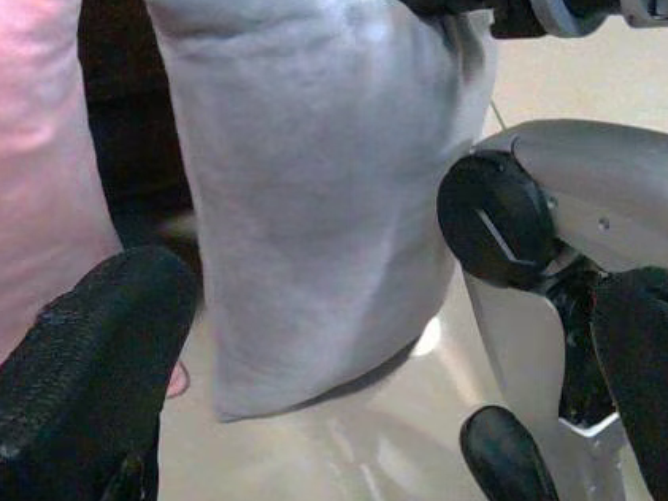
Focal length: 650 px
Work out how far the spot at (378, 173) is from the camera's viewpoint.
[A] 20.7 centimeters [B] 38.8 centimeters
[B]
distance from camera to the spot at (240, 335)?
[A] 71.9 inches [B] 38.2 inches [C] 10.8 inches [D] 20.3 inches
[D]
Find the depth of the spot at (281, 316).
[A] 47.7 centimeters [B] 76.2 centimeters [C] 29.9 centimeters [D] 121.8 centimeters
[A]
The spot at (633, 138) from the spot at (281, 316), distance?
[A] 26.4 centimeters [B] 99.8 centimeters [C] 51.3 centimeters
[A]
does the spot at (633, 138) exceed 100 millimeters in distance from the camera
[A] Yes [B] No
[A]
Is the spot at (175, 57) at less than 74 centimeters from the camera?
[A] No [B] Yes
[B]
